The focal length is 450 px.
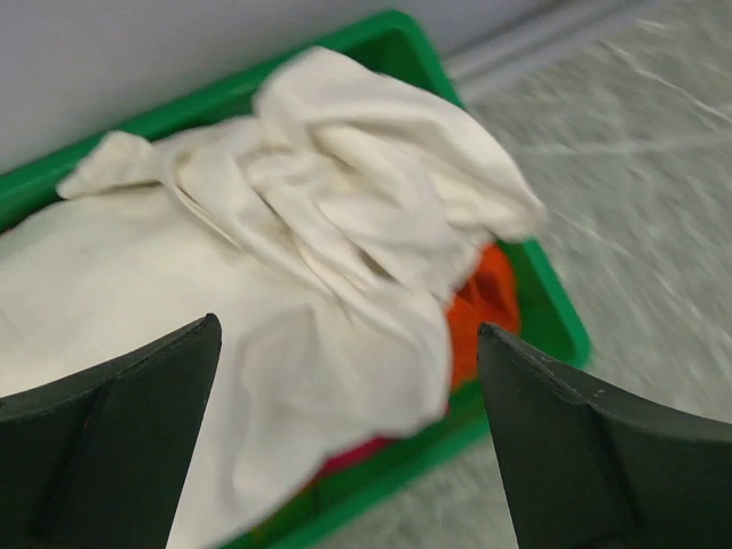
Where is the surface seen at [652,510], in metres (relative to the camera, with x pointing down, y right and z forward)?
(0.032, 0.039, 0.060)

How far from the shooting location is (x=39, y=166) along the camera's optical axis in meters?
0.229

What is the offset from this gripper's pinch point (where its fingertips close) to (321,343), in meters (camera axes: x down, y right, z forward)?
(0.014, -0.014, 0.063)

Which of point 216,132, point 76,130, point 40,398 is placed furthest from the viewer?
point 76,130

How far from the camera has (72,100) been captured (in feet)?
0.689

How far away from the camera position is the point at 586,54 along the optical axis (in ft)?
1.156

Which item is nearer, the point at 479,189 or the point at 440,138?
the point at 440,138

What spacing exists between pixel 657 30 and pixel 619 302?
8.98 inches

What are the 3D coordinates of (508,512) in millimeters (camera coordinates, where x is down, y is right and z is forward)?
(165, 101, 311)

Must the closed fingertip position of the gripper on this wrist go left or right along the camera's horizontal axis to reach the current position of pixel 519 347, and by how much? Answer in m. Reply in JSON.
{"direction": "right", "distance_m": 0.046}

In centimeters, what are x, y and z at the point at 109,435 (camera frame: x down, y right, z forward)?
(3.1, -5.0, 8.7)

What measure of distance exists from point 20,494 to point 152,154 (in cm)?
19.4

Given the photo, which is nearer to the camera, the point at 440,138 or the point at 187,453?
the point at 187,453

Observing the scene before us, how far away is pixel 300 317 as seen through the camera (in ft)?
0.689

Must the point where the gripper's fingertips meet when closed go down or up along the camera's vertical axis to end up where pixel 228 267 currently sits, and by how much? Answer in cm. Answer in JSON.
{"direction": "up", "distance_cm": 2.2}

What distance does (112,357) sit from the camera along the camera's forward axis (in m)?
0.196

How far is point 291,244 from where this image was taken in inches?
7.98

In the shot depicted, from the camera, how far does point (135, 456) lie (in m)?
0.097

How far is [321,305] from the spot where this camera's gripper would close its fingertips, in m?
0.066

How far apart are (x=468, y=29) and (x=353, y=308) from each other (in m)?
0.260

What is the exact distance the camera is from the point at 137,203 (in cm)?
23.3

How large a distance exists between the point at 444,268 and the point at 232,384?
0.123m

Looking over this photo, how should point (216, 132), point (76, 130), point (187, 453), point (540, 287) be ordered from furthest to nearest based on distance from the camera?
point (540, 287) → point (76, 130) → point (216, 132) → point (187, 453)

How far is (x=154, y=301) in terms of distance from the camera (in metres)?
0.201

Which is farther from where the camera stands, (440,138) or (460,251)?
(460,251)

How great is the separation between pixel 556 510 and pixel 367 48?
0.845 ft

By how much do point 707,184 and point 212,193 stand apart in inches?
15.05
